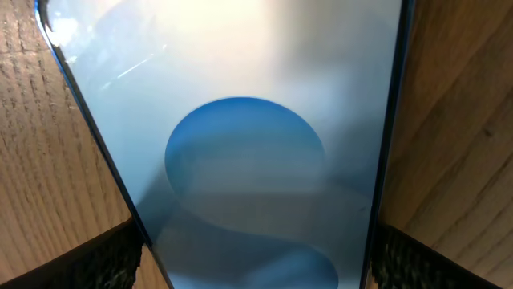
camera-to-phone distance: 0.062m
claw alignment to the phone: 0.004m to the left, 0.056m up
